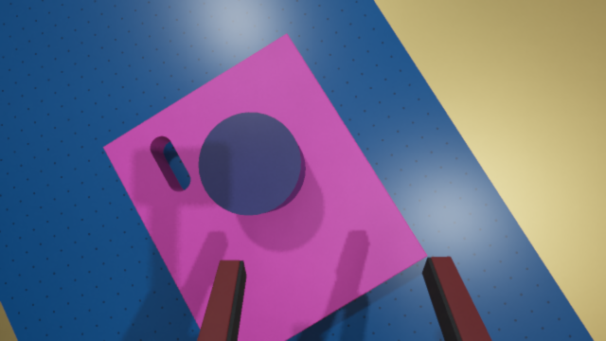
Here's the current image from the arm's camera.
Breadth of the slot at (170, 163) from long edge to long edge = 0.013 metres
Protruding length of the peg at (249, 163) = 0.031 metres
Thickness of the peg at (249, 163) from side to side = 0.047 metres
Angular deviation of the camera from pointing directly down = 6°
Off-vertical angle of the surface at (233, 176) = 90°
